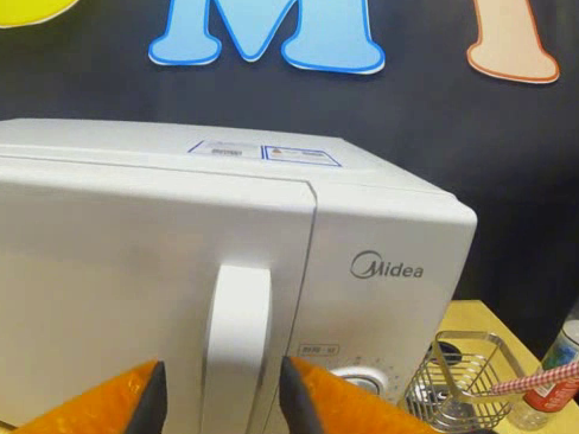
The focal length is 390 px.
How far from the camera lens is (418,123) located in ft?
1.722

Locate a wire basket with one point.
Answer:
(464,381)

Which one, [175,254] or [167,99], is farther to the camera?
[167,99]

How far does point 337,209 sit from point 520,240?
0.523 m

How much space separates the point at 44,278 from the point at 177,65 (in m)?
0.476

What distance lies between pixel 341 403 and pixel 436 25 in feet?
1.892

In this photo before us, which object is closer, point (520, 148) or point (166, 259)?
point (166, 259)

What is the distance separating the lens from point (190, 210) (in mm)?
136

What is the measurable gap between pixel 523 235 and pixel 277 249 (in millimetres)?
534

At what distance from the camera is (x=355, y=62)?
51.0cm

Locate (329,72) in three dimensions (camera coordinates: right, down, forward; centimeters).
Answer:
(6.3, -23.3, 51.8)

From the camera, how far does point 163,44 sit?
507mm

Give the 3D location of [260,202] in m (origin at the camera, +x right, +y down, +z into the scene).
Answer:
(-0.010, -0.006, 0.137)

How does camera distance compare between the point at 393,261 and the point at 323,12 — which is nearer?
the point at 393,261

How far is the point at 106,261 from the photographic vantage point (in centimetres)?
14.3

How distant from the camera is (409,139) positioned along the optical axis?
1.743ft

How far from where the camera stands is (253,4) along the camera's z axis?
1.610ft

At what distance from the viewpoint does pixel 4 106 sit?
0.494m
